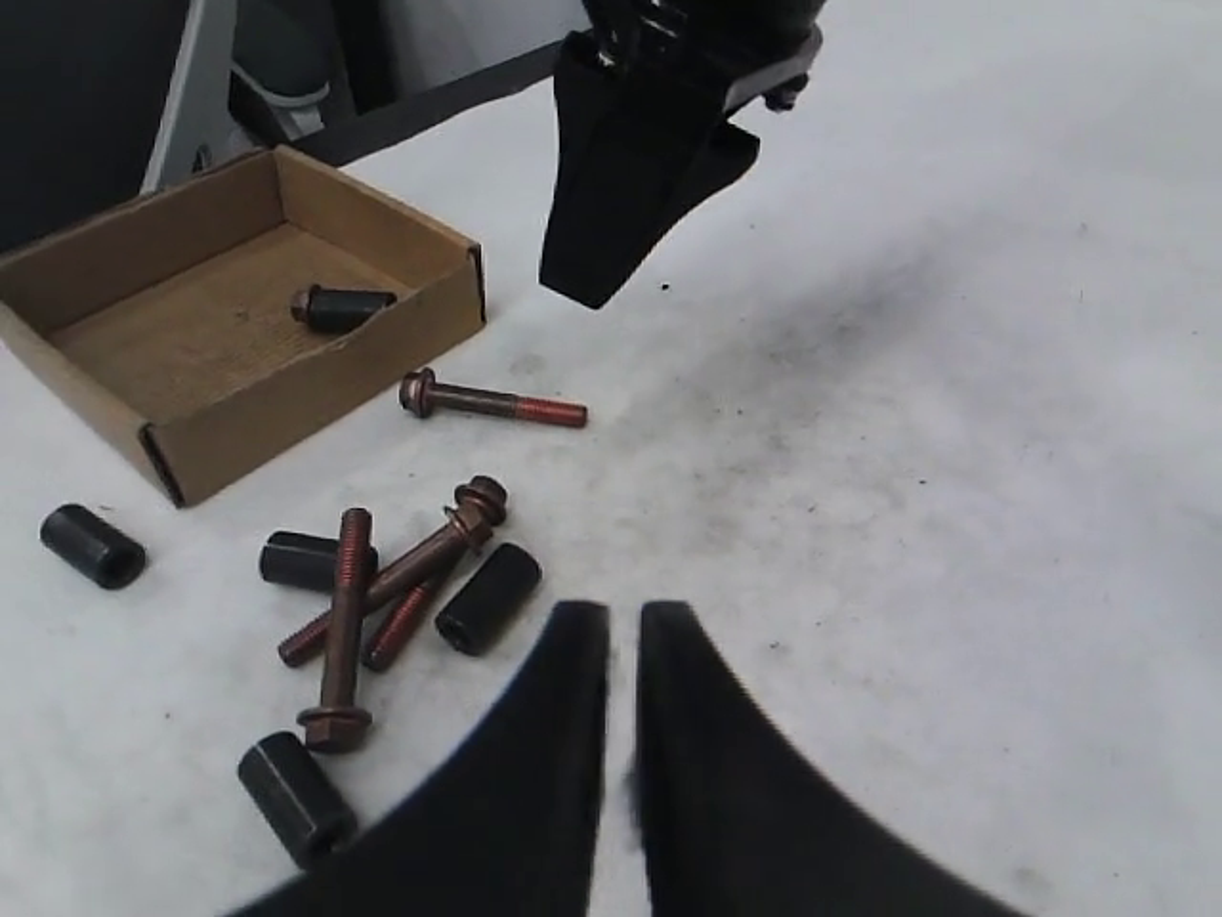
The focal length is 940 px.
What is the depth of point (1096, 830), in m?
0.244
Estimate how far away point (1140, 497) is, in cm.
32.8
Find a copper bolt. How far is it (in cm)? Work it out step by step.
Pixel: (405, 619)
Opposite edges: (369, 668), (437, 573)
Span in pixels = √((437 − 369)² + (668 − 573)²) = 117 px
True span ≈ 3.5 cm
Depth = focal length × true span ÷ span in pixels = 940 × 3.5 ÷ 117 = 28.1 cm
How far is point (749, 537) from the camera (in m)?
0.321
